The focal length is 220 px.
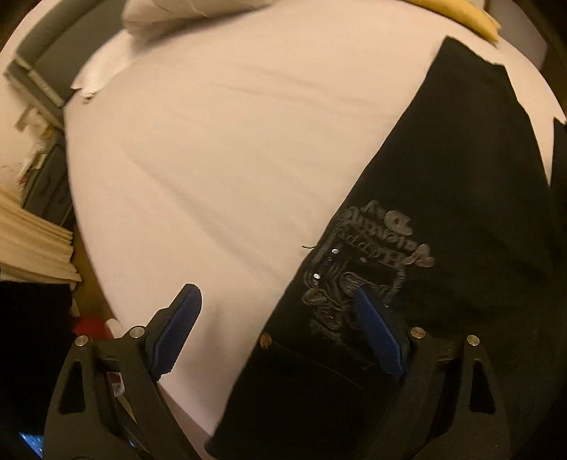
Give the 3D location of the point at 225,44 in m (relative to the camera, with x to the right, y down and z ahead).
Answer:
(-0.111, -0.390, 0.328)

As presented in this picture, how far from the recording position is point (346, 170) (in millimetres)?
181

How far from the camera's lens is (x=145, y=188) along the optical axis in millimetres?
223

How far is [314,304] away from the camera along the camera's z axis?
0.13 meters

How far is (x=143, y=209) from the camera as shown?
213 mm

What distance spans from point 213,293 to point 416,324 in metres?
0.16

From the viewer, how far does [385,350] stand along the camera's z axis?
6.9cm

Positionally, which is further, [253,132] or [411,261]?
[253,132]

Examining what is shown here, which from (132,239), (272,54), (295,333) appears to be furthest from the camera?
(272,54)

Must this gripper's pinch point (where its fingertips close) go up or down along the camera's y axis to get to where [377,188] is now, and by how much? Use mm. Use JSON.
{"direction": "up", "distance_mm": 64}

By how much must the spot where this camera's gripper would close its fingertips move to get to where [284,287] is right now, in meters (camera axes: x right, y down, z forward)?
(0.005, 0.010, 0.029)

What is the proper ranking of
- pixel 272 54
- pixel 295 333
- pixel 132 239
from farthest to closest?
1. pixel 272 54
2. pixel 132 239
3. pixel 295 333

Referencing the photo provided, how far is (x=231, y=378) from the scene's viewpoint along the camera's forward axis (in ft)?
0.47

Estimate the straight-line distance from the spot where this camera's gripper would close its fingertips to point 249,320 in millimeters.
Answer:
49

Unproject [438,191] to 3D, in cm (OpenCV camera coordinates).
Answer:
(12.3, -2.8, 13.3)

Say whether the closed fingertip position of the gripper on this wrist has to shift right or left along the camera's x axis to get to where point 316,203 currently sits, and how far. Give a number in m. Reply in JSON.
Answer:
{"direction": "right", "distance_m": 0.032}

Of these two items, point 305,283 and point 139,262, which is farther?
point 139,262

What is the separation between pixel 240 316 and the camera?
0.16 metres

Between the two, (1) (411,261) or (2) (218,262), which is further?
(2) (218,262)

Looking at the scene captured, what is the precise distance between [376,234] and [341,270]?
0.111 feet

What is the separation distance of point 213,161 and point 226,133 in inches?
1.54

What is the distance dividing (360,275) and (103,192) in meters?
0.34

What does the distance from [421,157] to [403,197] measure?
1.81 inches

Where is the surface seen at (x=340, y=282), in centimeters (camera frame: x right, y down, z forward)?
(3.8, 3.3, 12.7)

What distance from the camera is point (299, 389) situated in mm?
111

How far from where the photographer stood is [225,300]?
0.540 ft

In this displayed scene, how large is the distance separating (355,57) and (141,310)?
431 millimetres
